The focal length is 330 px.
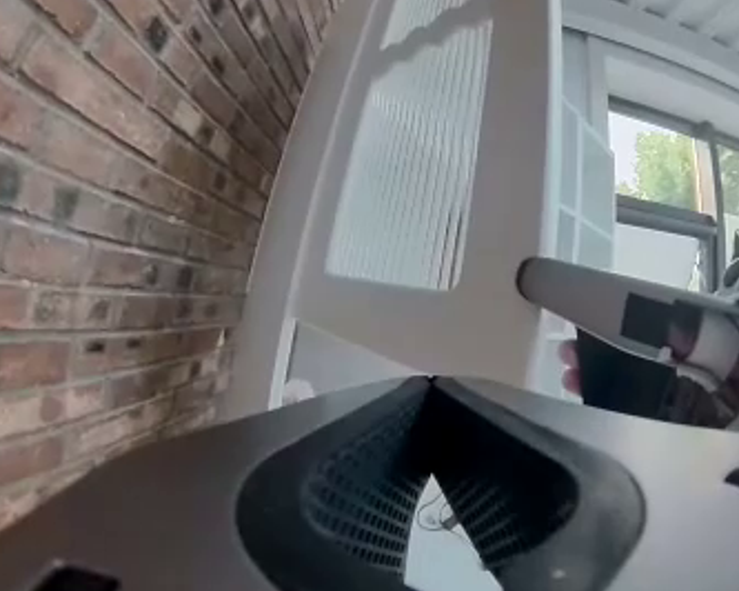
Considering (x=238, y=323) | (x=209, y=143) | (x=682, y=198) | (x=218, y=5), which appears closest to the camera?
(x=218, y=5)

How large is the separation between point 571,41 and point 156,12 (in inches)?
69.81

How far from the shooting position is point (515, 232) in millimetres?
175

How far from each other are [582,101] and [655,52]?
0.631 m

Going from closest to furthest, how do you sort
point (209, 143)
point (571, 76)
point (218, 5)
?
point (218, 5)
point (209, 143)
point (571, 76)

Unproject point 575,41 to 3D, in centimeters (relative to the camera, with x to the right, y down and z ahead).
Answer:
(100.4, -124.1, 114.1)

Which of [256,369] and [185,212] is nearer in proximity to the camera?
[256,369]

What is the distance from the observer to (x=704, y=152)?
4.294 feet

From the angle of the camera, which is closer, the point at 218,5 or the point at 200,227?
the point at 218,5

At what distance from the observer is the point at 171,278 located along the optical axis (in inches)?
21.43

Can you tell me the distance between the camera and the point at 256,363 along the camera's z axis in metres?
0.473

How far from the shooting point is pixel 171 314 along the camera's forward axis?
1.856 ft

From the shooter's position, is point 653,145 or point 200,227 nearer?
point 200,227

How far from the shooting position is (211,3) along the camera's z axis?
1.264ft

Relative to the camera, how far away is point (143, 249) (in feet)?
1.517

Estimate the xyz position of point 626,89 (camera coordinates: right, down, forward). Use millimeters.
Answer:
(1440, -1110, 1292)

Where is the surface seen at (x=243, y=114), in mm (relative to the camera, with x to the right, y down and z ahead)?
(-260, -335, 586)

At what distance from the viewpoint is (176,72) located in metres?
0.394

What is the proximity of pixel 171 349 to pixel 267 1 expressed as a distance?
0.672m

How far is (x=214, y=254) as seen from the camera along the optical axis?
0.645 m

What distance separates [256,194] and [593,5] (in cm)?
179.6

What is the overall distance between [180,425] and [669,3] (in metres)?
2.534

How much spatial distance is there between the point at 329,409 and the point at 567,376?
17.0cm
